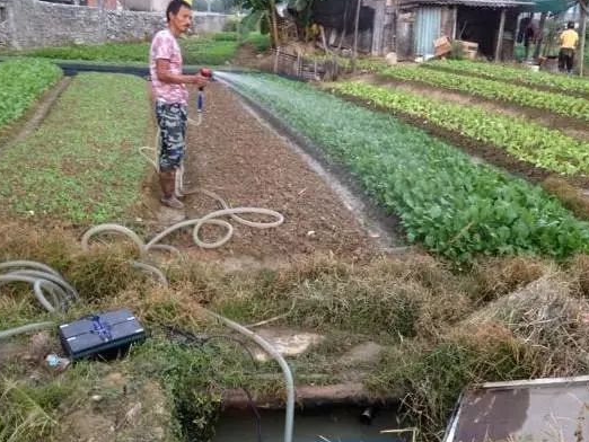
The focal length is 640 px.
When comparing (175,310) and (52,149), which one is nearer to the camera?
(175,310)

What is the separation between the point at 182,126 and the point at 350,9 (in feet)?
65.6

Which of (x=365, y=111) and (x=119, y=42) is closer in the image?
(x=365, y=111)

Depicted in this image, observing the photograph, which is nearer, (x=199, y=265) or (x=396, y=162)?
(x=199, y=265)

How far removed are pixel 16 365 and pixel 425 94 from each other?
14281mm

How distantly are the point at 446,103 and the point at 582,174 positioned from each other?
6.70 m

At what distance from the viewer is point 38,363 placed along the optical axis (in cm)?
410

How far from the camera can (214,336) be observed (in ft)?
14.7

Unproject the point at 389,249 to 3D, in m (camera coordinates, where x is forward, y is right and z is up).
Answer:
(6.00, 0.90, -0.27)

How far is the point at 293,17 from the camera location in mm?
24896

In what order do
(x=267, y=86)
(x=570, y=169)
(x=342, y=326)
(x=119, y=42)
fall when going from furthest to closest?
(x=119, y=42) > (x=267, y=86) > (x=570, y=169) > (x=342, y=326)

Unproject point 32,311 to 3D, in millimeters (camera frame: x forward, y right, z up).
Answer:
(4688, -1894, -657)

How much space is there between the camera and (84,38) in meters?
26.4

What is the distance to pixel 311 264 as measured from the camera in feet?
17.6

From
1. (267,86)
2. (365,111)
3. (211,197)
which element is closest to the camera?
(211,197)

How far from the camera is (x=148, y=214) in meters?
6.42

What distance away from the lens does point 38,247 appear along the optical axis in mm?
5155

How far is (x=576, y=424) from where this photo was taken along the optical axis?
11.2 feet

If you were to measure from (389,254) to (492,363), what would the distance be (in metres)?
2.05

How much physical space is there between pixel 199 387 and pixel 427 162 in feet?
17.5

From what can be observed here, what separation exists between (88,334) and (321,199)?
3744 millimetres

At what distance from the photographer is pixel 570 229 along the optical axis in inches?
232

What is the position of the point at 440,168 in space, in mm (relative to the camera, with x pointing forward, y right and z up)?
(8253, 1894, 680)
